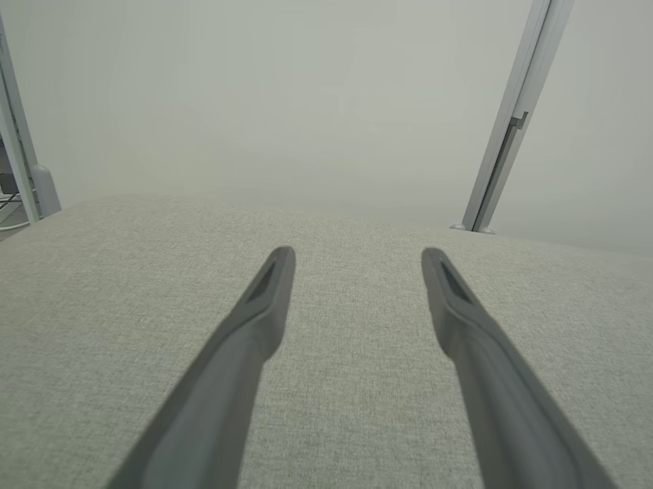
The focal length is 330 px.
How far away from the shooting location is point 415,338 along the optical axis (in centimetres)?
25.5

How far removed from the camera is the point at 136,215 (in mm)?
411

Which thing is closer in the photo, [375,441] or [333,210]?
[375,441]

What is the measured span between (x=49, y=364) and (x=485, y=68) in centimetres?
71.0

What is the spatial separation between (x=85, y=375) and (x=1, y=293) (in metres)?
0.131

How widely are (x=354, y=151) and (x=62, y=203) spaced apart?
0.725 metres

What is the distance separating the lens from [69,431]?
192 millimetres

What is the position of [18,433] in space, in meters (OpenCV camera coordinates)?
(-0.164, 0.101, 0.190)

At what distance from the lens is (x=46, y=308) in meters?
0.269

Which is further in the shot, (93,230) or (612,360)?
(93,230)

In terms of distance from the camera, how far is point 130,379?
220 millimetres

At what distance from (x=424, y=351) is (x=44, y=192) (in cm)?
98.1

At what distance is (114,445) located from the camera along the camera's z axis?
18.8cm

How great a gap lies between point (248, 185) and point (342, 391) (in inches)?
24.62

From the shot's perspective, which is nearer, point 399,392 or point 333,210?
point 399,392

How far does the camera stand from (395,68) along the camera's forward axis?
601 millimetres

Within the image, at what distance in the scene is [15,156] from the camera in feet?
2.677

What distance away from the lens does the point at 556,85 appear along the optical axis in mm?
568

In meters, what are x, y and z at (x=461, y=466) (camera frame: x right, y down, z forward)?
(0.075, 0.126, 0.180)

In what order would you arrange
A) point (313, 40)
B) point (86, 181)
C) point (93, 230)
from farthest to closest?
point (86, 181), point (313, 40), point (93, 230)

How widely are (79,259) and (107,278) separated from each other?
47 millimetres

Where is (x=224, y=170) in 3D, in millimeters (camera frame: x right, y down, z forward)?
(-223, -164, 759)

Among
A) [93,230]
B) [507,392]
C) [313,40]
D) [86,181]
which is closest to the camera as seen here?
[507,392]
